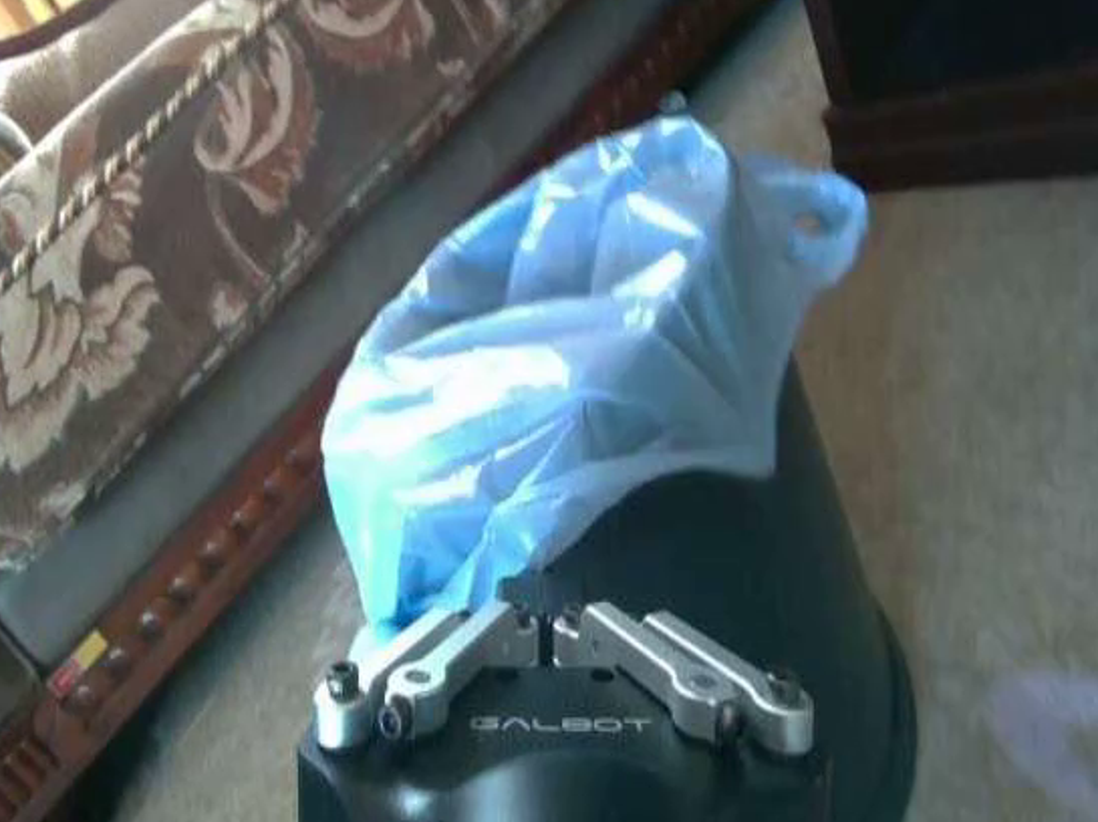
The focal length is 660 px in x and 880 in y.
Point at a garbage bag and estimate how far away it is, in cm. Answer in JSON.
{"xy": [589, 343], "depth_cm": 23.9}
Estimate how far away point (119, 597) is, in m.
0.691
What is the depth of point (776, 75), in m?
1.018
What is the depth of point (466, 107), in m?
0.852
